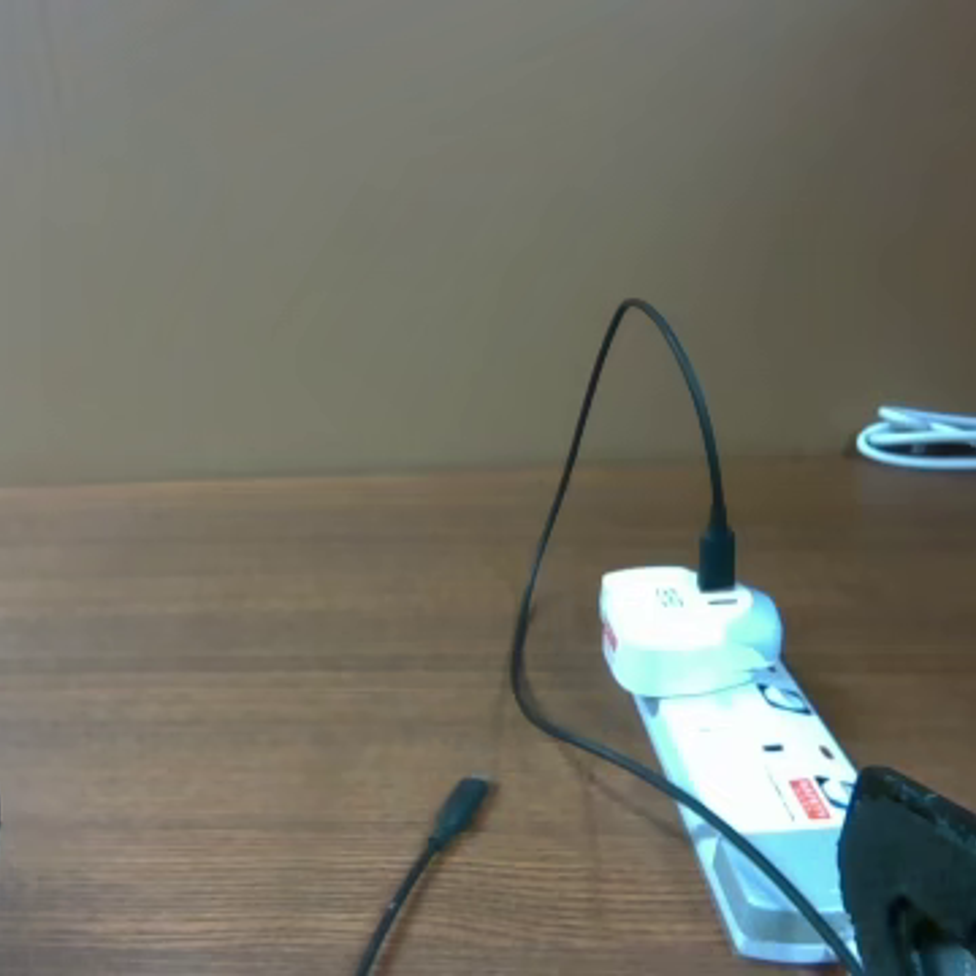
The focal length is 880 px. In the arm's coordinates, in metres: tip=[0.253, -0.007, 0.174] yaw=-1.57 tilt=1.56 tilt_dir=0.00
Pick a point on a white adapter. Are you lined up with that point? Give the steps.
White adapter: at (749, 755)
Going straight down, the gripper lands: below the picture
Gap right in the picture ≈ 0.115 m
Gap up in the picture ≈ 0.180 m
Picture right, in the arm's axes = (cos(yaw), sin(yaw)) = (cos(-1.57), sin(-1.57)) = (0.001, -1.000)
Picture up, in the arm's axes = (-sin(yaw), cos(yaw)) = (1.000, 0.001)
Move = gap right × picture right + gap up × picture up = 0.115 × (0.001, -1.000) + 0.180 × (1.000, 0.001) = (0.180, -0.115) m
Goal = tip + move = (0.253, -0.007) + (0.180, -0.115) = (0.433, -0.122) m
Length of the move = √(0.180² + (-0.115)²) = 0.214 m
Lined up (within 0.02 m)? 0.214 ≥ 0.02, so no
